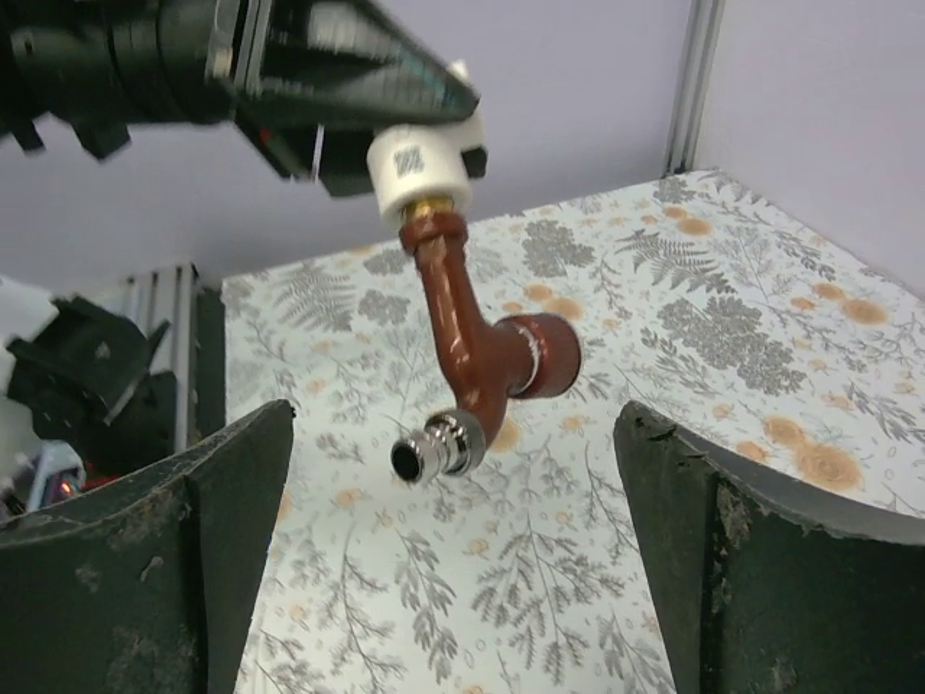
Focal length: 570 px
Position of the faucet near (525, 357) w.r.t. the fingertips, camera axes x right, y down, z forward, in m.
0.027, -0.014, 0.069
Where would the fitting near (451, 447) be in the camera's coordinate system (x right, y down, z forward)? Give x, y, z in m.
-0.003, 0.032, 0.183
